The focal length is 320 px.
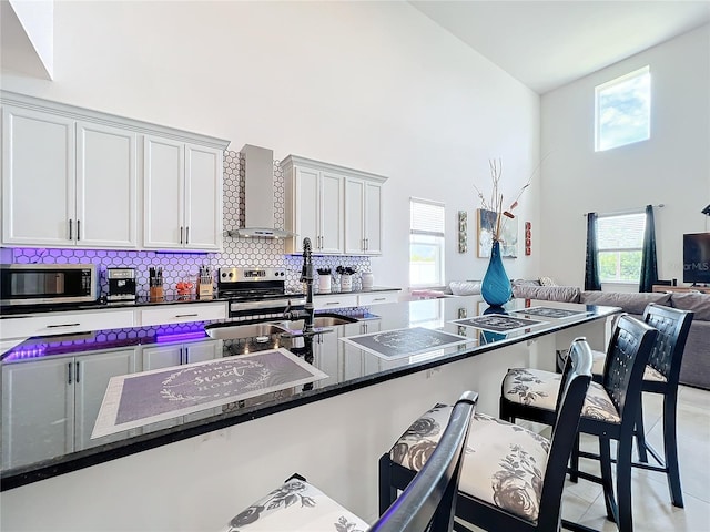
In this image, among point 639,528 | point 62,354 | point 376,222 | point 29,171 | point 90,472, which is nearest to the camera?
point 90,472

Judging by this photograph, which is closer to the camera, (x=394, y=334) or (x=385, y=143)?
(x=394, y=334)

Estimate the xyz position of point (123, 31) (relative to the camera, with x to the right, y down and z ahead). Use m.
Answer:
(-2.16, -2.19, 2.95)

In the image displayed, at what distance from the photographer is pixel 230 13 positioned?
348 centimetres

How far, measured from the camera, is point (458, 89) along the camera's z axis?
575 cm

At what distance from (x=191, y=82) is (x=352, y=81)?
7.02 ft

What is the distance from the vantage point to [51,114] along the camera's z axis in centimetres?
231

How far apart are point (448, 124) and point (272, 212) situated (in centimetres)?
386

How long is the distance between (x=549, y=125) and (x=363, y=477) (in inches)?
346

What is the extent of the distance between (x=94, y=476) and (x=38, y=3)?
3400 mm

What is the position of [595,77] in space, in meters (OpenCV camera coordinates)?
(5.08, -4.00, 6.68)

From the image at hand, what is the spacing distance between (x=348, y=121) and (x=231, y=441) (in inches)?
170

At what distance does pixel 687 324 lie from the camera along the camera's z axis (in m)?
1.49

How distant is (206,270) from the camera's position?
10.3ft

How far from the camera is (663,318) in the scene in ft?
5.40

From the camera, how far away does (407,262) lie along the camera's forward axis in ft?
16.2

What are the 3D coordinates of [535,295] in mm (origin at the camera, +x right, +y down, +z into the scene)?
(2296, 375, 4020)

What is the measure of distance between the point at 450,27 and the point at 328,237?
15.0 feet

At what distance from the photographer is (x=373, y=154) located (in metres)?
4.63

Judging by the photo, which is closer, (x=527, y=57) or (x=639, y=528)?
(x=639, y=528)

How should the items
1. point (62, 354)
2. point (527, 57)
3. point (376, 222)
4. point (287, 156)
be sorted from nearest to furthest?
point (62, 354) < point (287, 156) < point (376, 222) < point (527, 57)

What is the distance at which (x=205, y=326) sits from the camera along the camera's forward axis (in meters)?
1.53
